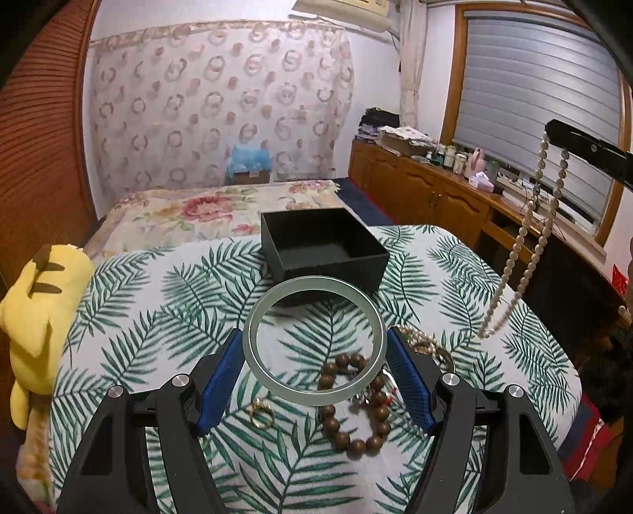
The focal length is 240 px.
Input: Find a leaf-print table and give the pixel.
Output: [131, 300]
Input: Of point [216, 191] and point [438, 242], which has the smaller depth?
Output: point [438, 242]
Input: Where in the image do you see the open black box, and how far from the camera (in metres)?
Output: [323, 246], 0.37 metres
